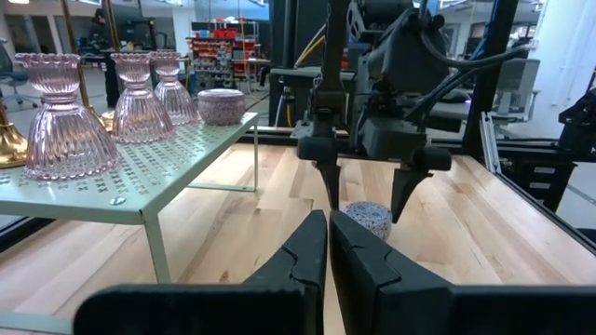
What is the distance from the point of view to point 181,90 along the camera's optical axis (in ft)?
1.238

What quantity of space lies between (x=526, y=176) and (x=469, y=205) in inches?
10.32

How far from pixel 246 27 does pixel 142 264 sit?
132.29 inches

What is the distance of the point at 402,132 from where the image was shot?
29.7cm

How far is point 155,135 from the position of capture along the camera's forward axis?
0.328m

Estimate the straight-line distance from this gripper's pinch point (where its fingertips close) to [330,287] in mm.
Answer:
211

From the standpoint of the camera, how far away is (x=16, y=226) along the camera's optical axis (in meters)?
0.376

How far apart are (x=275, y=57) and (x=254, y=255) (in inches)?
34.11

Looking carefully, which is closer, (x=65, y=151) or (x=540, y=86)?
(x=65, y=151)

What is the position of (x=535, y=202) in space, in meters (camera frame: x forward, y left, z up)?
(0.461, -0.362, -0.049)

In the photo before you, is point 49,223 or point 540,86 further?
point 540,86

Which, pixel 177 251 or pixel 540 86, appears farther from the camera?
pixel 540 86

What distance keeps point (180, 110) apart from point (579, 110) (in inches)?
29.18

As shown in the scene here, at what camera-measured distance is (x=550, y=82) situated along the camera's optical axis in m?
2.366

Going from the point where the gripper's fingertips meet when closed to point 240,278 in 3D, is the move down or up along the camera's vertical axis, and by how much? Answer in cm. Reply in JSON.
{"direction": "down", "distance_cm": 9.3}

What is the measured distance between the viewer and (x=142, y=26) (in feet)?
8.494

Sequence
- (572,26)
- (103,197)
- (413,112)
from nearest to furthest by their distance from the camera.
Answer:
(103,197) → (413,112) → (572,26)

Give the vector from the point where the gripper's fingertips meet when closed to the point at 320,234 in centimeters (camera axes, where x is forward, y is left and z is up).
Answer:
(-2.6, 0.5, 0.1)

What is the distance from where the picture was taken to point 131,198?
0.208m

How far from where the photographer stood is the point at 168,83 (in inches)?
14.22

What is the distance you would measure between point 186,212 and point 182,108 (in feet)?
0.489

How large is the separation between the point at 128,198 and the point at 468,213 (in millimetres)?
433

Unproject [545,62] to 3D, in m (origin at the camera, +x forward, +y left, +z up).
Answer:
(2.404, -1.972, 0.871)

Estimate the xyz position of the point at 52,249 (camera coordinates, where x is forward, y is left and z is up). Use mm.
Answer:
(353, 294, -94)

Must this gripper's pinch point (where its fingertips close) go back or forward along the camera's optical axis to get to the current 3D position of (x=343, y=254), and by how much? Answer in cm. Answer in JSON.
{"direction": "back", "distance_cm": 2.5}

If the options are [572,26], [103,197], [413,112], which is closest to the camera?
[103,197]

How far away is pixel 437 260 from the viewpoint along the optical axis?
13.39 inches
